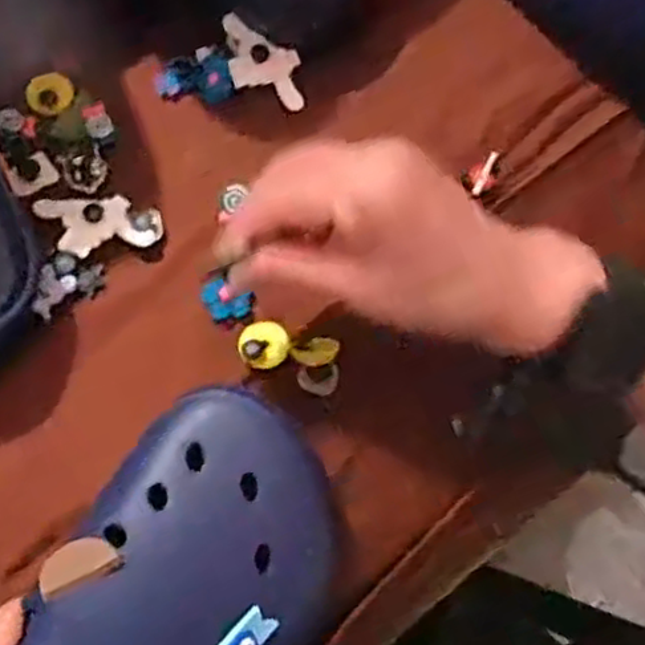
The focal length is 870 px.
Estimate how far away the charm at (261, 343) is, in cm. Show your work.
Edges: (237, 346), (292, 346)
Physical size ≈ 2.7 cm
Apparent size = 292 − 237 = 55 px
Distance from the camera = focal length × physical size ÷ apparent size = 870 × 2.7 ÷ 55 = 42.7 cm
